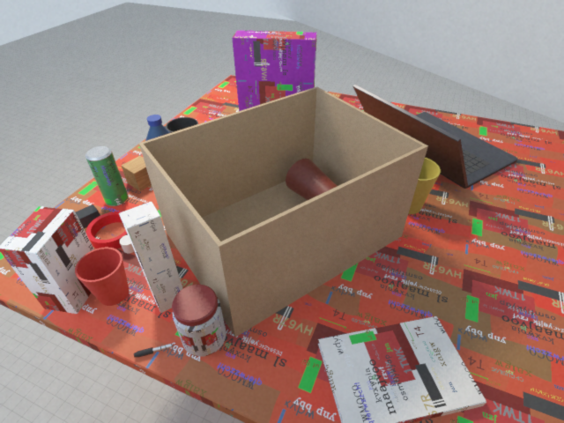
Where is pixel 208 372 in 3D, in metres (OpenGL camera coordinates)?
(-0.113, -0.247, -0.570)

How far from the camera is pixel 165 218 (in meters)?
0.733

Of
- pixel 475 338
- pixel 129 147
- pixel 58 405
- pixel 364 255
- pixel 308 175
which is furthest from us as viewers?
pixel 129 147

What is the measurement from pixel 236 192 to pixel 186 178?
137 mm

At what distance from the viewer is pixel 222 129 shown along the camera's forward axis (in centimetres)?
72.8

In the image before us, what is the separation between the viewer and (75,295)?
2.093 ft

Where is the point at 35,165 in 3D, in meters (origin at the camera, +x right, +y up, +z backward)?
(-1.640, 0.308, -2.475)

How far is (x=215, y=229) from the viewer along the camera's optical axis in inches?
31.39

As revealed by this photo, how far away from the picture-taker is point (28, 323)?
1589 millimetres

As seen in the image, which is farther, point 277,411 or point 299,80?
point 299,80

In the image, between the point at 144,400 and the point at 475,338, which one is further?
the point at 144,400

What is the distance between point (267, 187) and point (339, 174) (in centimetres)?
17.4

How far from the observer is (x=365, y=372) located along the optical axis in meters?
0.553

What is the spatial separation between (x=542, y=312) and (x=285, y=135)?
0.593m

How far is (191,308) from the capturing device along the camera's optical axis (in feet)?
1.757

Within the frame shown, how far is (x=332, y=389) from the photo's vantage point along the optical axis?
548mm

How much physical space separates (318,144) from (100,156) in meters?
0.484
